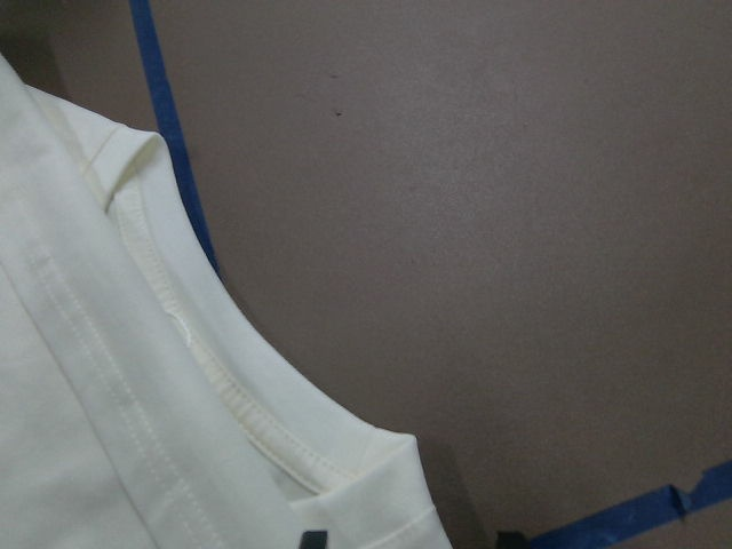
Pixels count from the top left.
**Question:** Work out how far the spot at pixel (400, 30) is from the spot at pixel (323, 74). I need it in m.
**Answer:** Best guess: 0.043 m.

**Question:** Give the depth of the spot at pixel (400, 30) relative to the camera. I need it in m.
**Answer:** Close to 0.250 m.

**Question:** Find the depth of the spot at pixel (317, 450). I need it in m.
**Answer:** Approximately 0.184 m.

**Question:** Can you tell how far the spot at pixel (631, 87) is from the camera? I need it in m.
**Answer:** It's about 0.227 m away.

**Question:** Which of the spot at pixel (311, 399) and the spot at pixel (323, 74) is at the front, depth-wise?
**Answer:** The spot at pixel (311, 399) is nearer.

